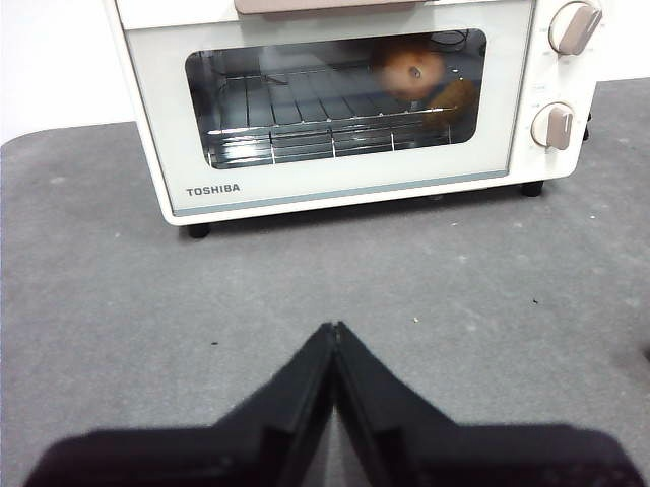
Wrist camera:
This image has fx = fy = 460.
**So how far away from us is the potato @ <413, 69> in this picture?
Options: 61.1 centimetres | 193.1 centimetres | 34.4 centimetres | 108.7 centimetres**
34.4 centimetres

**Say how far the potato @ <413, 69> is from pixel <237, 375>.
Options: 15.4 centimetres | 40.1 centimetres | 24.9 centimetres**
24.9 centimetres

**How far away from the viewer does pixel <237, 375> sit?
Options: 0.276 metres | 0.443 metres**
0.276 metres

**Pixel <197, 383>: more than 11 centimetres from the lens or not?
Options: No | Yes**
Yes

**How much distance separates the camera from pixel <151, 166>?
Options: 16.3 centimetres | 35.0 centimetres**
35.0 centimetres

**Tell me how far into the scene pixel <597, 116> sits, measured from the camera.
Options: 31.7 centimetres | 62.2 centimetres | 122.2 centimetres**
62.2 centimetres

